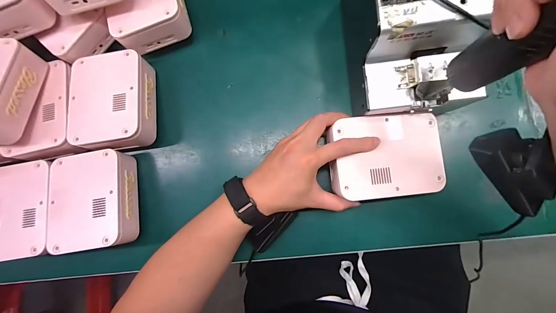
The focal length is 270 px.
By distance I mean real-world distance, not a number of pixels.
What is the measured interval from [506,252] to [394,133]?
112.3cm

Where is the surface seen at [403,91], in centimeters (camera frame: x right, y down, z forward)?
(13.7, -7.1, 29.2)

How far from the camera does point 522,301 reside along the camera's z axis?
0.986 m

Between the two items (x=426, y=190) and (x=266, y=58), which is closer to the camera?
(x=426, y=190)

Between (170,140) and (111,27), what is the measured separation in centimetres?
16.6

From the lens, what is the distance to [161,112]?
0.394 meters

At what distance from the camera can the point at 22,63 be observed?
33.3cm

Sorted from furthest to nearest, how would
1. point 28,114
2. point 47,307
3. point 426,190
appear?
point 47,307
point 28,114
point 426,190

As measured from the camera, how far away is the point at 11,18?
328 mm

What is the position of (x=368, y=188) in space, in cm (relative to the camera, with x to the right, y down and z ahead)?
(10.6, 3.7, 31.1)

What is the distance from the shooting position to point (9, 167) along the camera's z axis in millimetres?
373

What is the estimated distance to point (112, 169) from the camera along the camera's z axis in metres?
0.347

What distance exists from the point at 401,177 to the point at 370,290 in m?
0.217

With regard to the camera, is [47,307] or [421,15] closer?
[421,15]

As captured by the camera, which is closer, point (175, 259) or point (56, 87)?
point (175, 259)

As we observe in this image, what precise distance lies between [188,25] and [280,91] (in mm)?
162

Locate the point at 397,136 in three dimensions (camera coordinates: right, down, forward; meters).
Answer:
(0.143, -0.023, 0.318)

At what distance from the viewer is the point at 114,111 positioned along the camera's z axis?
34.6cm

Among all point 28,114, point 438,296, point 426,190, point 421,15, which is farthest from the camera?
point 438,296

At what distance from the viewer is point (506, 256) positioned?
1045mm

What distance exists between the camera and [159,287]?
308 millimetres

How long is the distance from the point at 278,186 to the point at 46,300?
1322mm

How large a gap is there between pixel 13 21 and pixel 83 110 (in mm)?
132
